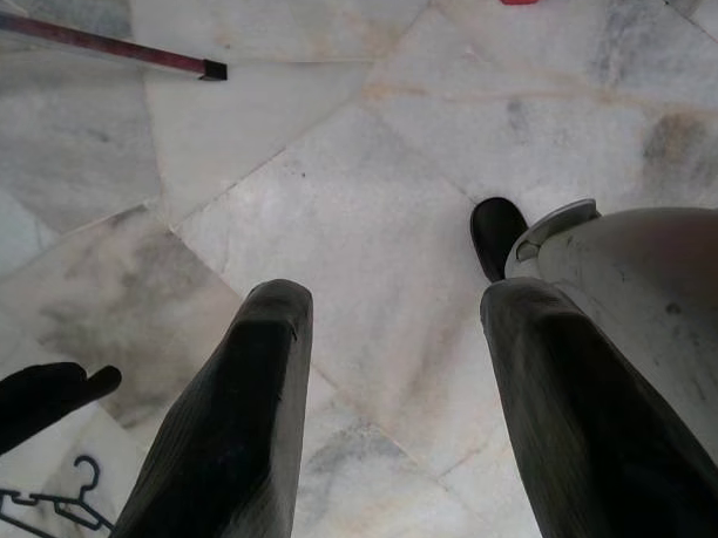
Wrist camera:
the point at 360,511 depth estimate (centimetres): 68
the pale marble floor at pixel 337,198 depth value (centimetres): 63
the point at 535,318 z distance from camera (centimetres): 8
the point at 224,108 depth from viewpoint (centimetres): 64
viewer distance to the point at 429,38 (centimetres): 59
3D distance between the point at 535,318 and the pale marble floor at pixel 337,198 (centimetres): 57
the point at 506,50 distance from viewpoint (centimetres): 58
